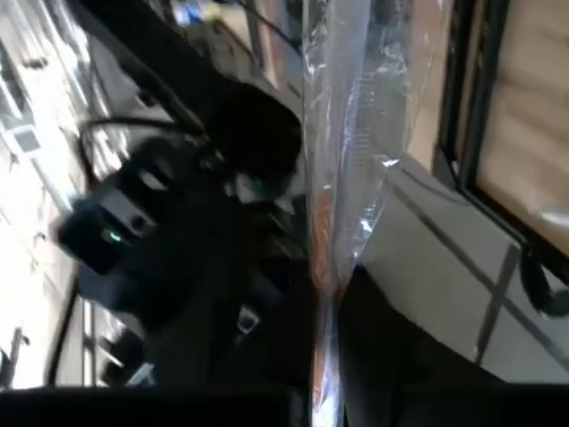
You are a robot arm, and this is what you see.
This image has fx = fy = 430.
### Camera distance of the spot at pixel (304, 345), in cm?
6.8 centimetres

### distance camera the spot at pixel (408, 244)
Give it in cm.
300.6 centimetres

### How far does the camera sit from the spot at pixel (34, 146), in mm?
3983 millimetres

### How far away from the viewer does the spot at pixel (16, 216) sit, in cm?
353.6 centimetres

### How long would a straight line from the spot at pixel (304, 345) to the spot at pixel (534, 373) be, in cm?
251.5 centimetres

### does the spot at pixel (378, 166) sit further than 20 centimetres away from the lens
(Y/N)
N

